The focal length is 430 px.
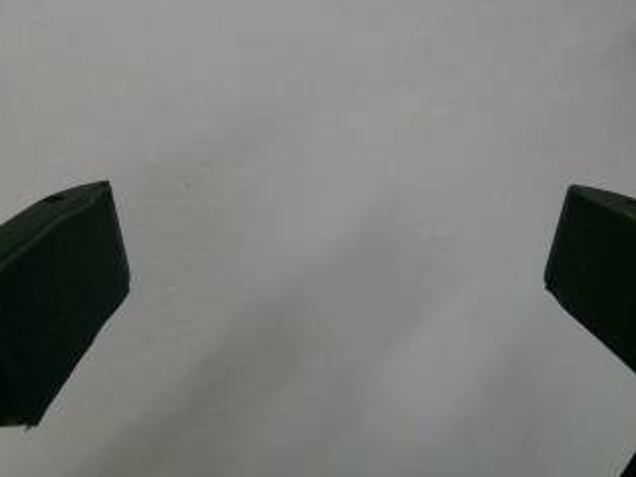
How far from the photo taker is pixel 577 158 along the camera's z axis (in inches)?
7.79

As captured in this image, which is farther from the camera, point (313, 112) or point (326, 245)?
point (313, 112)

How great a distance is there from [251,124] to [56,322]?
138 millimetres

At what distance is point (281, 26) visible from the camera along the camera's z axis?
218mm

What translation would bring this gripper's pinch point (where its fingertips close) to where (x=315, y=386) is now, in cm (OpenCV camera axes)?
(-0.4, 5.4, 3.6)

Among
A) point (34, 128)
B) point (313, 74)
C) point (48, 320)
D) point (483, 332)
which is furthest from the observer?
point (313, 74)

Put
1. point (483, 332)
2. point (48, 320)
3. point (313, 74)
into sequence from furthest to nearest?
1. point (313, 74)
2. point (483, 332)
3. point (48, 320)

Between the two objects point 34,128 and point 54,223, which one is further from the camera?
point 34,128

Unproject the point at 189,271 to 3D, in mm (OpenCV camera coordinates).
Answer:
(-47, 12, 157)

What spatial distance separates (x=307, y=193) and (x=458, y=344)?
0.081 meters

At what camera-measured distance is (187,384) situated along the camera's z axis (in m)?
0.140

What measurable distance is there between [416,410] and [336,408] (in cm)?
2.7

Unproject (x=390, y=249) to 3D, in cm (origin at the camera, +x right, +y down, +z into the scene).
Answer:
(2.8, 0.4, 16.9)

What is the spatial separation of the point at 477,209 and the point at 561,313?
5.1cm

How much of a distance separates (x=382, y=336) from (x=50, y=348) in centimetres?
11.0

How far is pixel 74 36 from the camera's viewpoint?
20.3cm

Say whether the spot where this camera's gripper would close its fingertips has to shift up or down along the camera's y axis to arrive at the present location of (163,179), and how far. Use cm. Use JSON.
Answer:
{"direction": "up", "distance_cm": 1.9}

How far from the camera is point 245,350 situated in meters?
0.147

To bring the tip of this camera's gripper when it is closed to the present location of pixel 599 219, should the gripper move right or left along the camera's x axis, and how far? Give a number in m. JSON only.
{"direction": "right", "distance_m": 0.047}

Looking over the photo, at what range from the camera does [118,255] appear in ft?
0.284

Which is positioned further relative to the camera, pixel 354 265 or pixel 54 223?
pixel 354 265

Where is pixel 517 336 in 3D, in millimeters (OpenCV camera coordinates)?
(73, 36, 158)

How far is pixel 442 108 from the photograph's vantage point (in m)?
0.203

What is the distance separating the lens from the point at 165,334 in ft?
0.481

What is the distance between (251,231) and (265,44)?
0.338ft

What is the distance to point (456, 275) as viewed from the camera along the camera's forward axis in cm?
16.6

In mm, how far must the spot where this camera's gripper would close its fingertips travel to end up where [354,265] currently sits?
59
